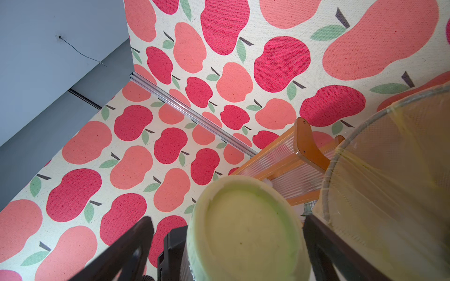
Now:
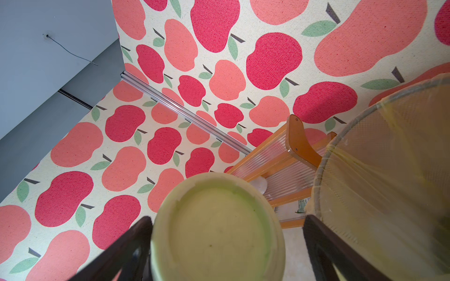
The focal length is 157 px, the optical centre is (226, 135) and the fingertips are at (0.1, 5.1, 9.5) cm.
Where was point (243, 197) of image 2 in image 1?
[266, 200]
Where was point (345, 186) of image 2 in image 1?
[353, 189]
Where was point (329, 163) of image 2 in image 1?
[338, 166]
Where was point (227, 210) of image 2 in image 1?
[252, 211]
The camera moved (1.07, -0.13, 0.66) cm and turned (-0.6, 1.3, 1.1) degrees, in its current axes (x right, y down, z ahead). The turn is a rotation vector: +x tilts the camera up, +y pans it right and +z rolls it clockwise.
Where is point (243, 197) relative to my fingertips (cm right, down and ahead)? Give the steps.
Same point in image 1: (266, 200)
Lens distortion: small, but non-square pixels can throw off triangulation
Depth ≈ 11.3 cm
Right of the camera ≈ 1.2 cm
Down from the camera ≈ 4.1 cm
From the fingertips = (right, down, depth) - fingertips = (1.2, 4.1, 11.3) - (0.1, 5.1, 9.5) = (1.1, -1.0, 1.8) cm
Between the fingers? no
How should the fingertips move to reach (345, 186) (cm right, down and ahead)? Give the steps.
Same point in image 1: (353, 189)
Lens distortion: small
Corrected for the turn = (353, 189) rotated by (0.6, -1.3, -1.1) degrees = (348, 184)
Shift in x = 348 - 345 = 3 px, too small to triangulate
Depth ≈ 25.5 cm
Right of the camera ≈ 19.3 cm
Down from the camera ≈ 7.7 cm
From the fingertips = (right, down, depth) - fingertips = (19.3, 7.7, 25.5) - (0.1, 5.1, 9.5) = (19.2, 2.6, 16.0) cm
Between the fingers? no
